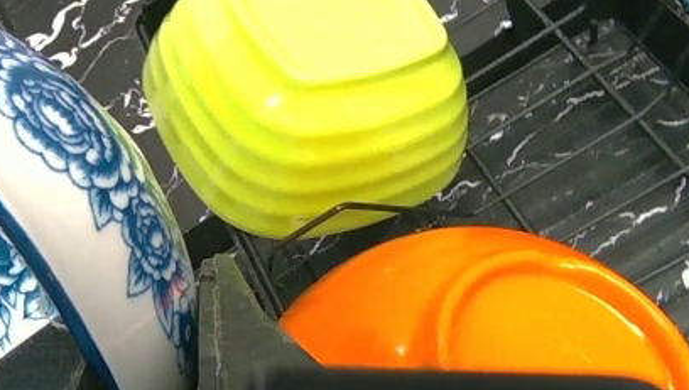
In this picture, how far from the camera is pixel (x=144, y=129)?
A: 7.4 in B: 4.3 in C: 22.0 in D: 12.8 in
Answer: C
In this picture, how far from the camera is pixel (x=375, y=95)?
A: 8.4 in B: 4.1 in C: 35.7 in D: 17.3 in
Answer: A
In this picture, how far from the camera is pixel (x=331, y=282)?
A: 7.6 in B: 4.0 in
Answer: A
